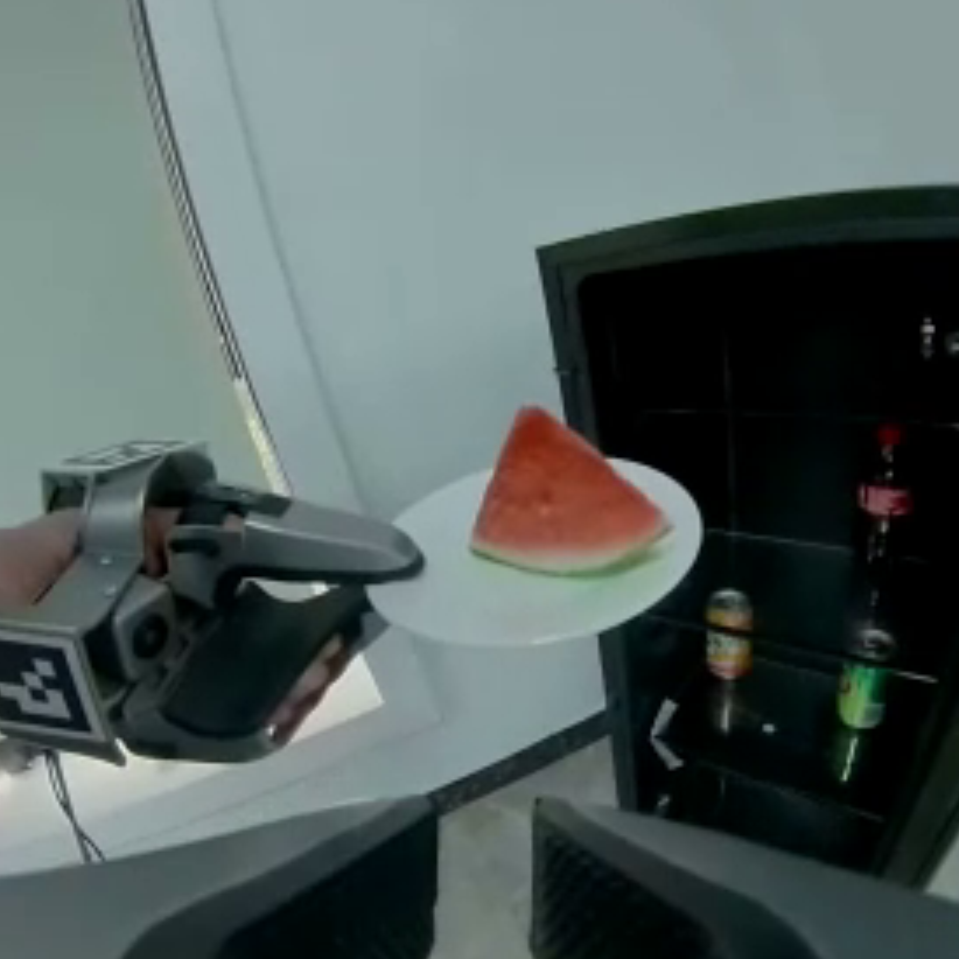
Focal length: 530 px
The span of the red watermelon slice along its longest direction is 0.068 m.
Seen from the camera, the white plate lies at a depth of 0.210 m.
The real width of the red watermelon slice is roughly 0.048 m.
